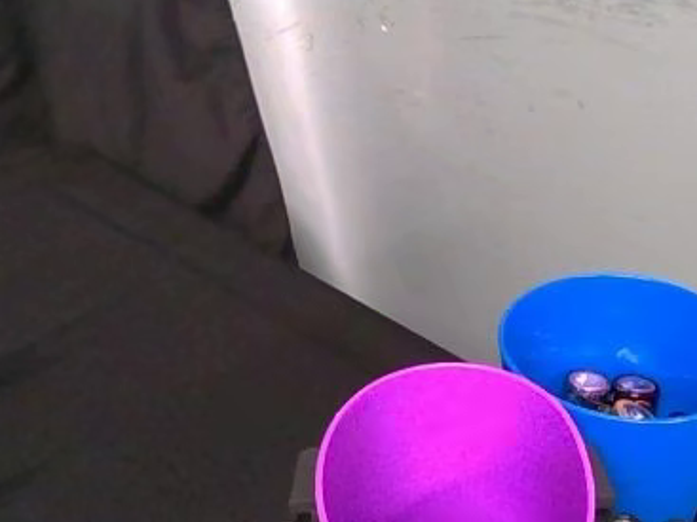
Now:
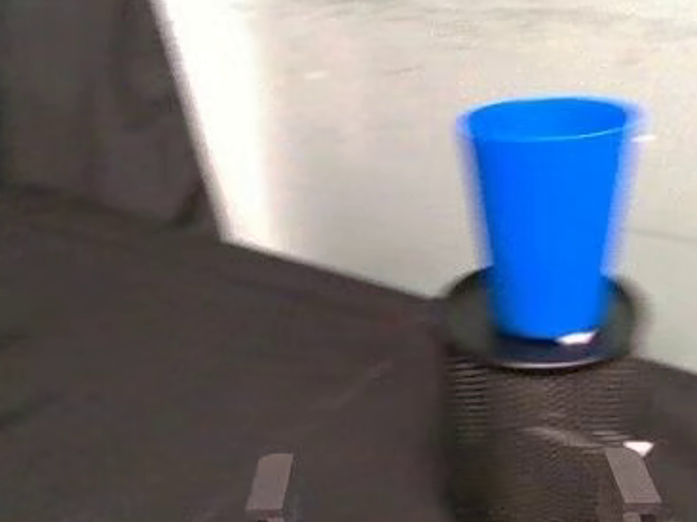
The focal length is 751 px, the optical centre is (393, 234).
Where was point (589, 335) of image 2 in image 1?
out of view
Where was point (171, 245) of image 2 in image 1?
[204, 251]
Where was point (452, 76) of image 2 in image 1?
[538, 52]
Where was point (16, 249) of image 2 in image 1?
[44, 238]
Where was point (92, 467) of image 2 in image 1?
out of view
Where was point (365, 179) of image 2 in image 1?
[433, 149]
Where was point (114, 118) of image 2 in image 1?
[163, 69]
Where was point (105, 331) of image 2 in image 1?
[118, 374]
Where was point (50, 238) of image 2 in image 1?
[81, 225]
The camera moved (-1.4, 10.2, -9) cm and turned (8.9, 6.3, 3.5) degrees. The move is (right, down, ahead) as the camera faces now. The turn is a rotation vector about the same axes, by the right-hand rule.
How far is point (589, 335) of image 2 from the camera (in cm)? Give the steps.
Match in image 1: out of view, so can't triangulate
Depth by eye ≈ 28.6 cm
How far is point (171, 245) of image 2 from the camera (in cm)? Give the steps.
Match in image 1: (204, 251)
Lens distortion: small
Without the rotation = (204, 251) rotated by (-8.9, -6.3, -3.5) degrees = (114, 387)
Disparity in y = 387 − 245 = 142 px
Pixels from centre = 387 − 234 = 153 px
Depth = (focal length × move down − pixels from centre × move ahead) ÷ disparity = (751 × 10.2 − 153 × (-9)) ÷ 142 = (7660.2 − (-1377)) ÷ 142 = 9037.2 ÷ 142 = 63.6 cm
